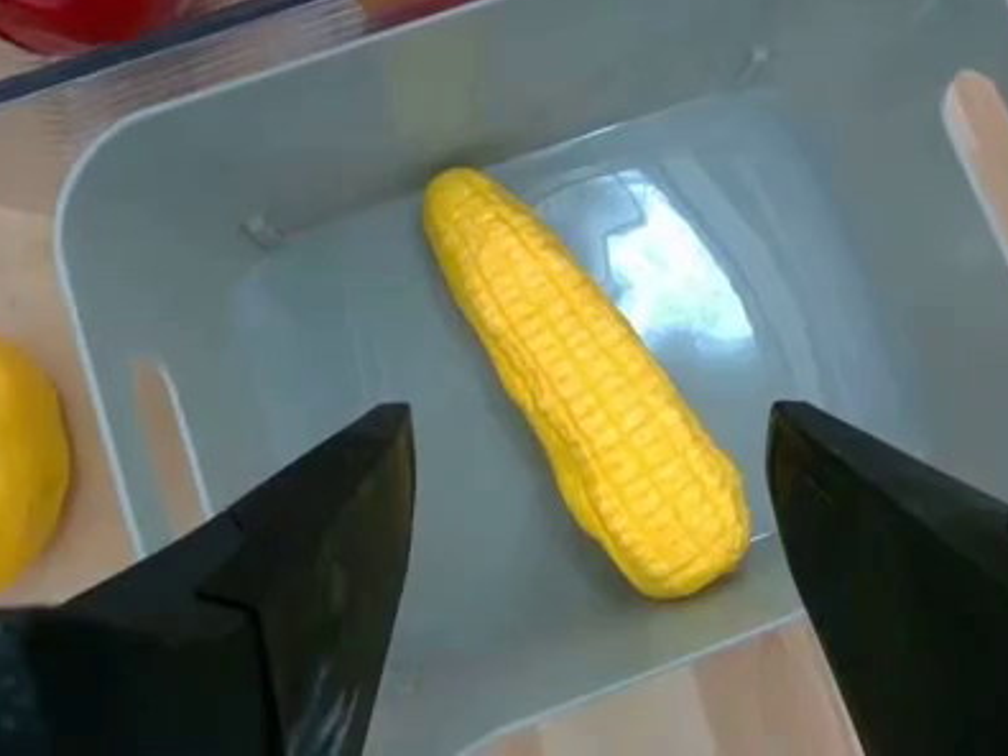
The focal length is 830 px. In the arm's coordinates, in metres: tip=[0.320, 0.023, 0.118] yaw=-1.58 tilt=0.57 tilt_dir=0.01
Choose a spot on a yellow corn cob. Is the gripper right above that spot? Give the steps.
Yellow corn cob: pixel (649, 483)
Going straight down, the gripper lands at: (561, 466)
Gap right in the picture ≈ 0.020 m
Gap up in the picture ≈ -0.004 m
Picture right, in the arm's axes = (cos(yaw), sin(yaw)) = (cos(-1.58), sin(-1.58)) = (-0.009, -1.000)
Picture up, in the arm's axes = (-sin(yaw), cos(yaw)) = (1.000, -0.009)
Move = gap right × picture right + gap up × picture up = 0.020 × (-0.009, -1.000) + (-0.004) × (1.000, -0.009) = (-0.004, -0.020) m
Goal = tip + move = (0.320, 0.023) + (-0.004, -0.020) = (0.316, 0.003) m
Length of the move = √((-0.004)² + (-0.020)²) = 0.02040 m
Lined up (within 0.02 m)? 0.02040 ≥ 0.02, so no
